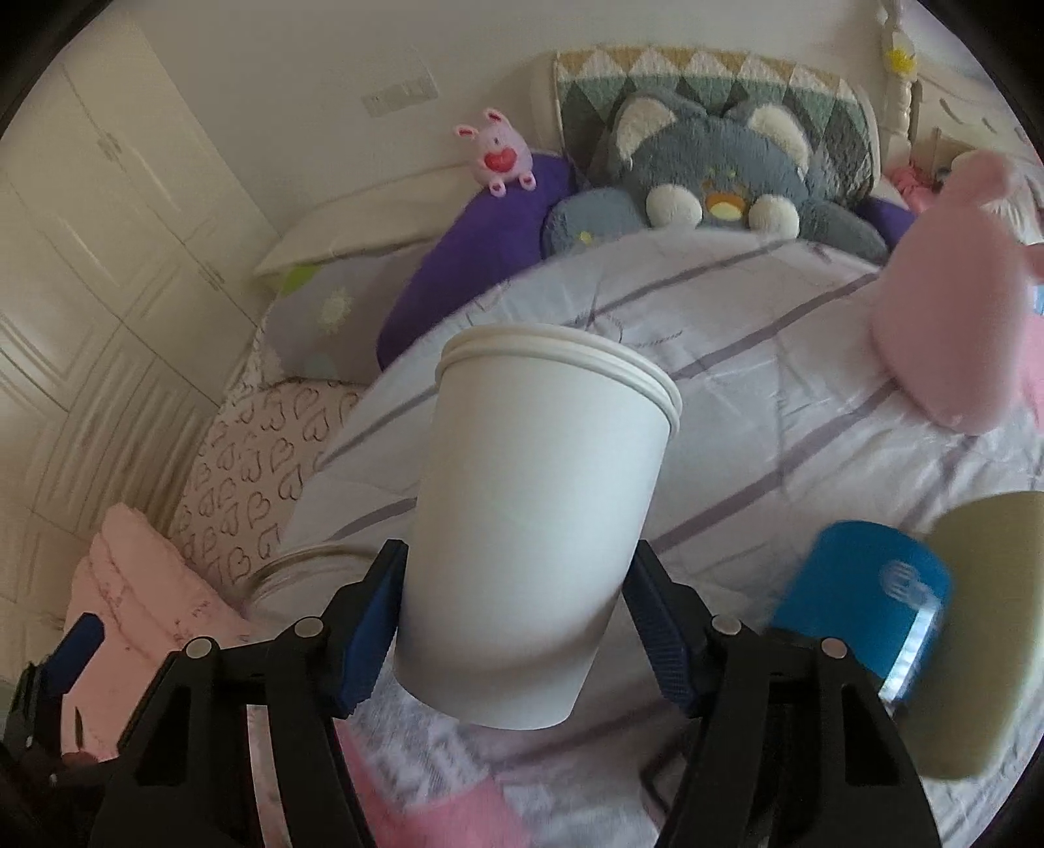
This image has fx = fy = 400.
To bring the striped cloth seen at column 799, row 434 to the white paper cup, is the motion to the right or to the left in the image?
left
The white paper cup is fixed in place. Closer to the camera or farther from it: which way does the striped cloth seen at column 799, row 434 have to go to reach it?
closer
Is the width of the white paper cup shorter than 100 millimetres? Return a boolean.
true
